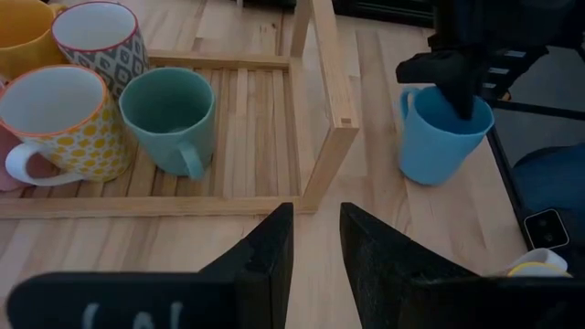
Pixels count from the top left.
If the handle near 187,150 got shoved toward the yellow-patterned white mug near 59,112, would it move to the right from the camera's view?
no
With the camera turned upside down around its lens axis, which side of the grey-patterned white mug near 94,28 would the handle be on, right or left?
left
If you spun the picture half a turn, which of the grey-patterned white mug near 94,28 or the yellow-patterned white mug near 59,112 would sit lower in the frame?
the grey-patterned white mug
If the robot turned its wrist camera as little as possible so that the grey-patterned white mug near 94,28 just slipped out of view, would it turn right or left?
right
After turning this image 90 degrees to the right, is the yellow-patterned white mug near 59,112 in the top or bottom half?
top
